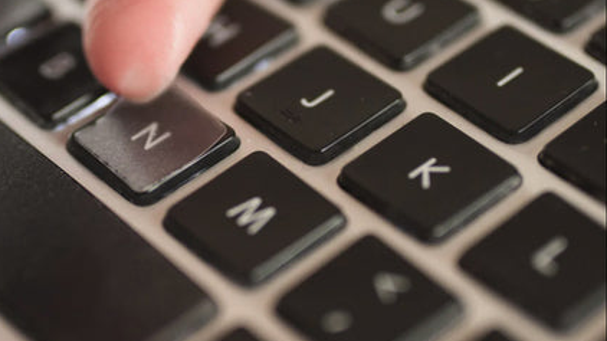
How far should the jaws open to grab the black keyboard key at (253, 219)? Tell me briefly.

Around 1.4 cm across.

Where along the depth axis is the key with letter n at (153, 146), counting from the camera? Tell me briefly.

20.0 cm or so.

